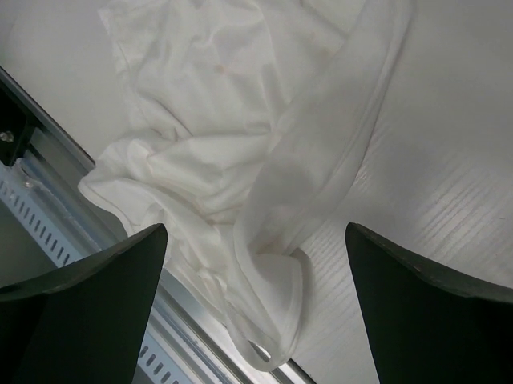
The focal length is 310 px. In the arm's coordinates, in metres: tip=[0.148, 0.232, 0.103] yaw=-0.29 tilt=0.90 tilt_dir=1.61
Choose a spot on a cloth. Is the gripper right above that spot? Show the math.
Cloth: at (253, 104)
Where the gripper would land: (302, 213)
Error right in the picture ≈ -0.038 m
Error up in the picture ≈ 0.084 m
Picture right, in the arm's axes = (cos(yaw), sin(yaw)) = (cos(-0.29), sin(-0.29)) = (0.958, -0.286)
Picture up, in the arm's axes = (-sin(yaw), cos(yaw)) = (0.286, 0.958)
Move = error right · picture right + error up · picture up = -0.038 · (0.958, -0.286) + 0.084 · (0.286, 0.958) = (-0.012, 0.091) m
Target = tip + move = (0.148, 0.232) + (-0.012, 0.091) = (0.136, 0.323) m
Distance to move = √((-0.012)² + 0.091²) = 0.092 m
Lined up (within 0.02 m)? 0.092 ≥ 0.02, so no
